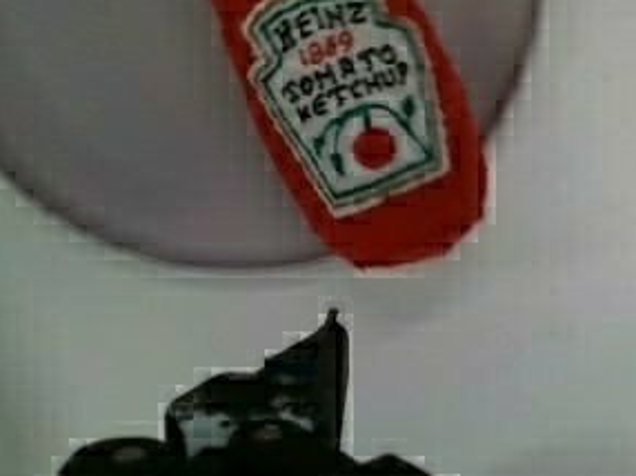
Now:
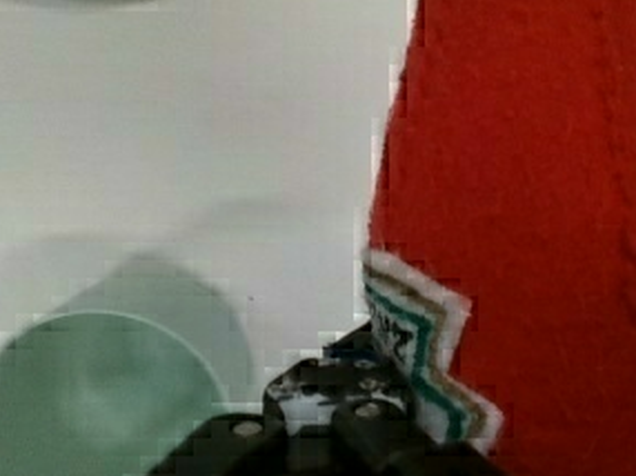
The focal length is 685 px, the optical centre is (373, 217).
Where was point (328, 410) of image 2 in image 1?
on the gripper
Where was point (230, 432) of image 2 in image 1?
on the gripper
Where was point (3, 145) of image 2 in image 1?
out of view
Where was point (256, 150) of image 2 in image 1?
out of view
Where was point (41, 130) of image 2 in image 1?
out of view
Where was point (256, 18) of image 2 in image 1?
out of view
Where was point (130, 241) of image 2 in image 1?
out of view
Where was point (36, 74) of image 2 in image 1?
out of view
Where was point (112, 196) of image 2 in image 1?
out of view
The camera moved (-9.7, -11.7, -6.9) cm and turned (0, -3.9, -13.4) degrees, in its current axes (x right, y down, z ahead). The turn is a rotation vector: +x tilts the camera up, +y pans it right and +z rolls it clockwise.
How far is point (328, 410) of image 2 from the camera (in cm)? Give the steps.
Match in image 1: it moves with the camera, so can't triangulate
Depth ≈ 11.1 cm
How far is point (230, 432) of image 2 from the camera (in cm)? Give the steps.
Match in image 1: it moves with the camera, so can't triangulate
Depth ≈ 10.0 cm
